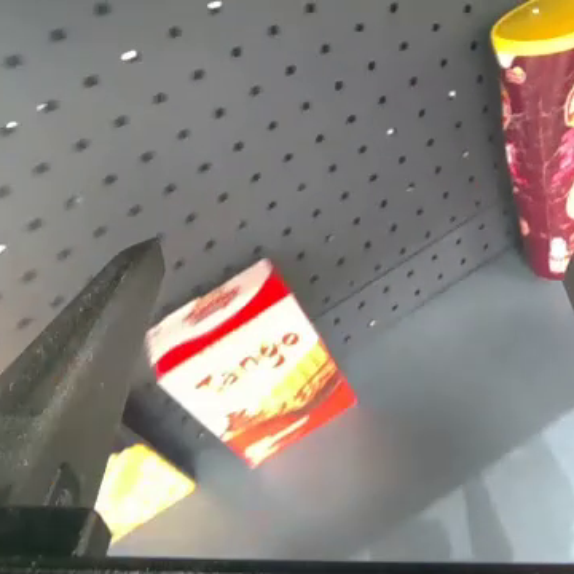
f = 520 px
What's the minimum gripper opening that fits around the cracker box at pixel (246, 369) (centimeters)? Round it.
10 centimeters.
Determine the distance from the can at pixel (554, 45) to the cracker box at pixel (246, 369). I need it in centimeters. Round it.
27 centimeters.
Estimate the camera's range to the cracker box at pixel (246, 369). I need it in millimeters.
343 millimeters.
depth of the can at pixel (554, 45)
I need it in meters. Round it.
0.29 meters.
